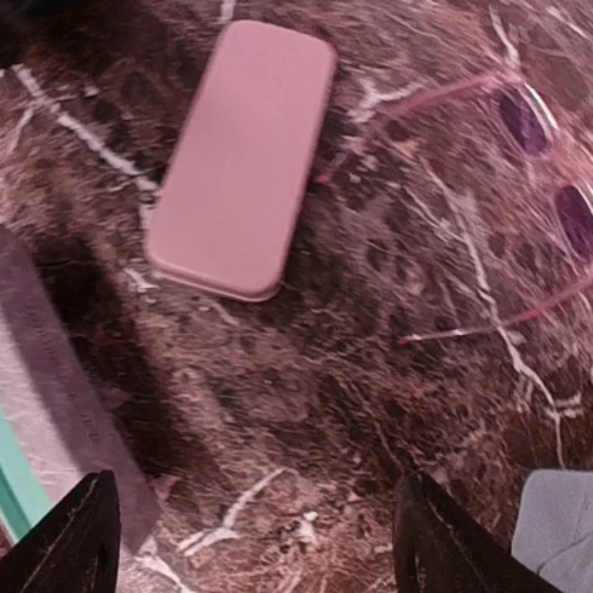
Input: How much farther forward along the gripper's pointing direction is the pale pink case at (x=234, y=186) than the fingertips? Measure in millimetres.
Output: About 173 millimetres.
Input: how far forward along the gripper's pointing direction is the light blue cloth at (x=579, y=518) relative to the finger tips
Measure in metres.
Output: Approximately 0.079 metres.
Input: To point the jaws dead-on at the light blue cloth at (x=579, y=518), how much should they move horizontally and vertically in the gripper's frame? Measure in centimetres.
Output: It's 21.2 centimetres to the right and 17.3 centimetres down in the gripper's frame.
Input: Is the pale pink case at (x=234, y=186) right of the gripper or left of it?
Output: Hmm, left.
